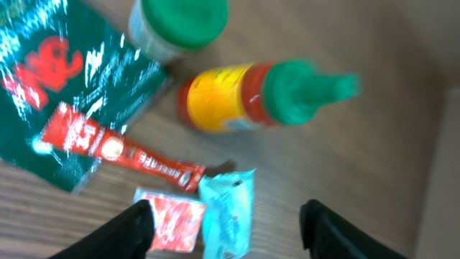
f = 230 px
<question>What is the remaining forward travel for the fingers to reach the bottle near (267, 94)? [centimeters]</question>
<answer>about 7.0 cm</answer>
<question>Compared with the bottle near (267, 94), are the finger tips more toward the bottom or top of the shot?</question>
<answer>bottom</answer>
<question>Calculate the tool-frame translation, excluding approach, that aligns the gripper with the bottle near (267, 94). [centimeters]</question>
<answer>2.3 cm to the right and 2.8 cm up</answer>
